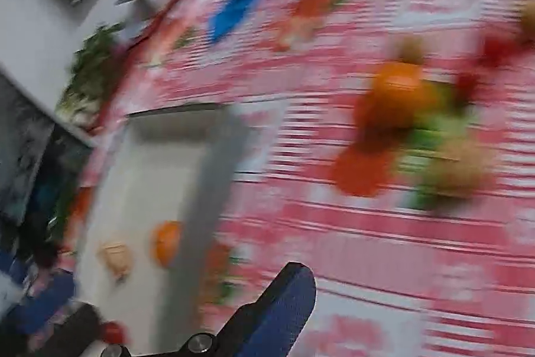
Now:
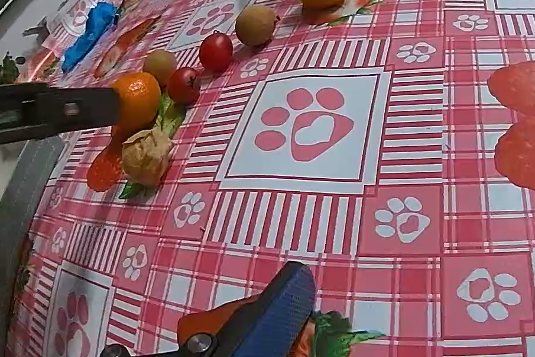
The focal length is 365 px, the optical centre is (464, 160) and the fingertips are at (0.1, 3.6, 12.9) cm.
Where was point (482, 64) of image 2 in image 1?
out of view
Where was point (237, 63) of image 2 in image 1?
[511, 57]
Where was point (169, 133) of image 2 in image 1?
[458, 134]
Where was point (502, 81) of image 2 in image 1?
out of view
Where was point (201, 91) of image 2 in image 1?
[478, 86]
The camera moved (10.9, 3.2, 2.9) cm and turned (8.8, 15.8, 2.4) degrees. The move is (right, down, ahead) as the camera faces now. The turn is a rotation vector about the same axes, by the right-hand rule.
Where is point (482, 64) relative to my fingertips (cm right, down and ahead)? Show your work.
In image 1: out of view, so can't triangulate
Estimated depth ≈ 17.5 cm
Right of the camera = (x - centre x) × depth / focal length = (482 - 464) × 17.5 / 365 = 0.9 cm
Down from the camera = (y - centre y) × depth / focal length = (64 - 160) × 17.5 / 365 = -4.6 cm
From the fingertips = (right, down, depth) - fingertips = (0.9, -4.6, 17.5) - (0.1, 3.6, 12.9) = (0.8, -8.2, 4.6) cm
Between the fingers? no
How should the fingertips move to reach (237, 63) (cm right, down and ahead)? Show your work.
In image 1: (511, 57)
Lens distortion: too large to triangulate
Estimated depth ≈ 18.7 cm
Right of the camera ≈ -13.9 cm
Down from the camera ≈ -6.0 cm
From the fingertips = (right, down, depth) - fingertips = (-13.9, -6.0, 18.7) - (0.1, 3.6, 12.9) = (-14.0, -9.6, 5.8) cm
Between the fingers? no
